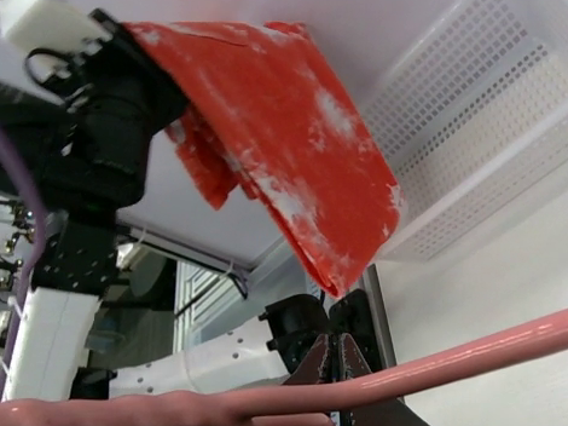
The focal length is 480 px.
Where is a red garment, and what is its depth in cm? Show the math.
Location: (271, 126)
Edge pixels: (203, 22), (354, 280)
Size in pixels = √((354 - 203)² + (280 - 22)²) = 299 px
True size ≈ 28.6 cm
Distance = focal length · true size / size in pixels = 480 · 28.6 / 299 = 45.9 cm
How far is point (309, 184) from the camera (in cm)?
46.9
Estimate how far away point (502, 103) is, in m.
0.60
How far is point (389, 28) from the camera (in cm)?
59.7
